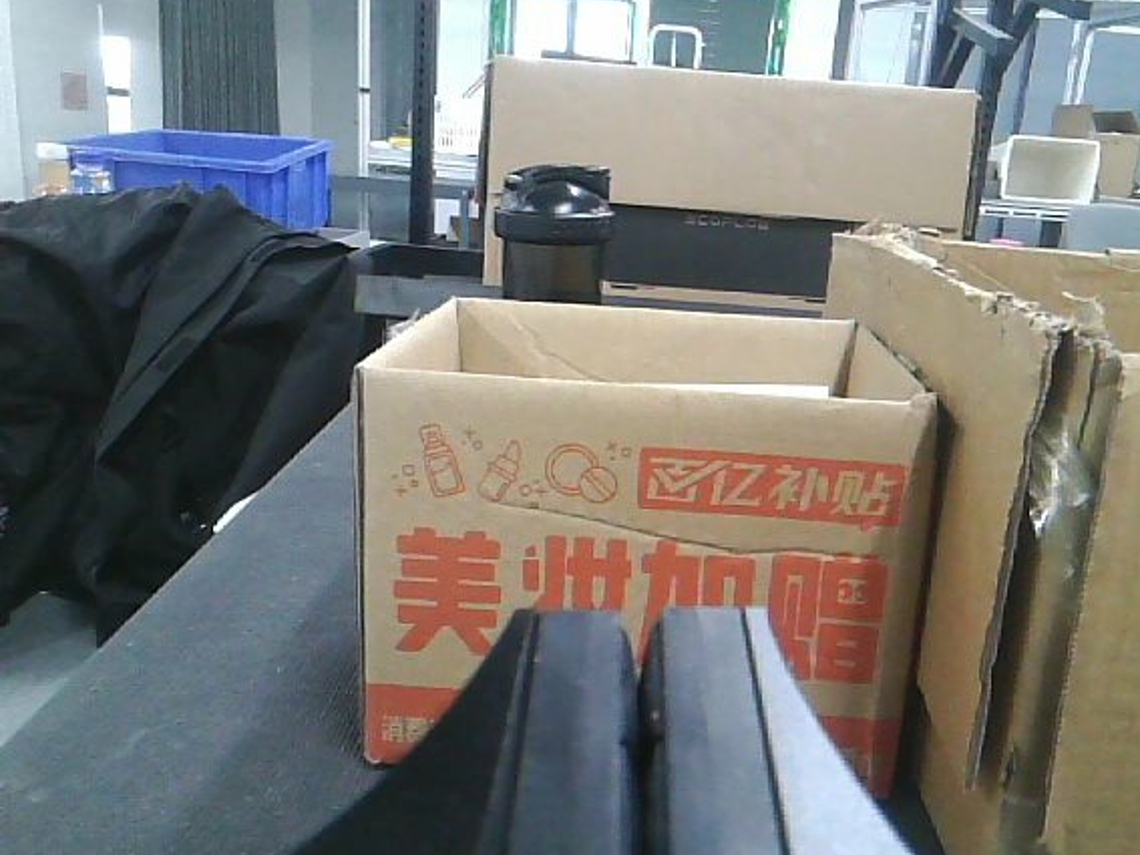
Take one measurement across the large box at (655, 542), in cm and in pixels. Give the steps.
Physical size ≈ 19.0 cm
Opposite edges: (361, 524), (921, 560)
Size in pixels = √((921 - 361)² + (560 - 524)²) = 561 px
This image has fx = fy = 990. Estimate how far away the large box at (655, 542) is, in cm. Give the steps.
Distance from the camera = focal length × physical size / size in pixels = 990 × 19.0 / 561 = 33.5 cm
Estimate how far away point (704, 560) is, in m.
0.339
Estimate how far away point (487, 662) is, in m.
0.090
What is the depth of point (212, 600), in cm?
46.6
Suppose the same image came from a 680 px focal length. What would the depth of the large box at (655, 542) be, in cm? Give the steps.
Distance from the camera = focal length × physical size / size in pixels = 680 × 19.0 / 561 = 23.0 cm
